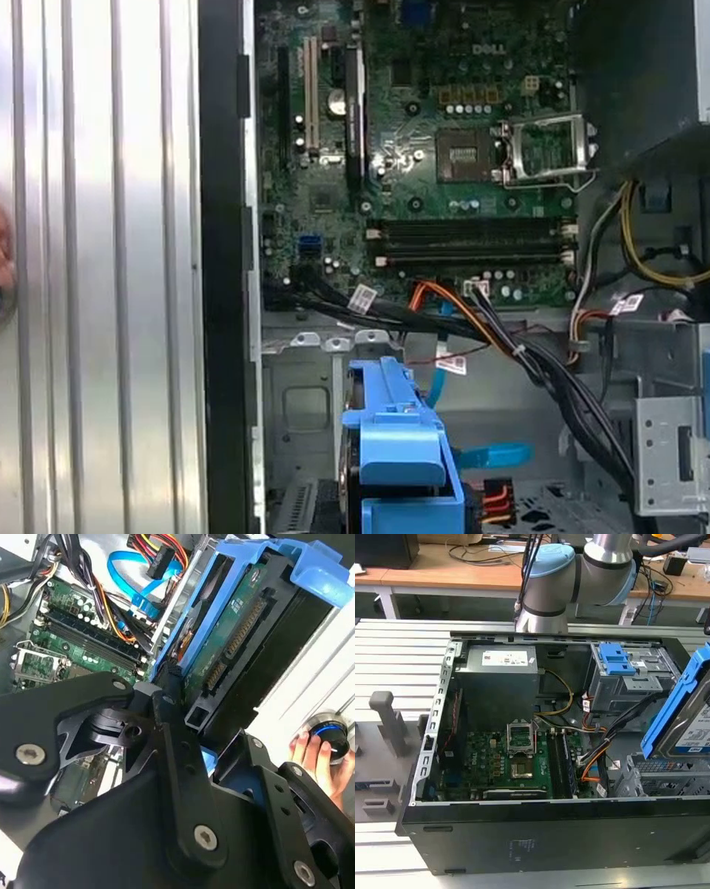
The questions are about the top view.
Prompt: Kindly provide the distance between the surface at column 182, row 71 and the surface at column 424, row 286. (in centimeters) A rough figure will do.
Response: 26 cm

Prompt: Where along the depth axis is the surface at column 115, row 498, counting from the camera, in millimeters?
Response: 425 mm

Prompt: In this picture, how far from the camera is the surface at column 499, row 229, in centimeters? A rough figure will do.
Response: 42 cm

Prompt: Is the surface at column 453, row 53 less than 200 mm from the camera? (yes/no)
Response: no

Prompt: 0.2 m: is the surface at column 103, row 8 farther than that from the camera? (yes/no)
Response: yes

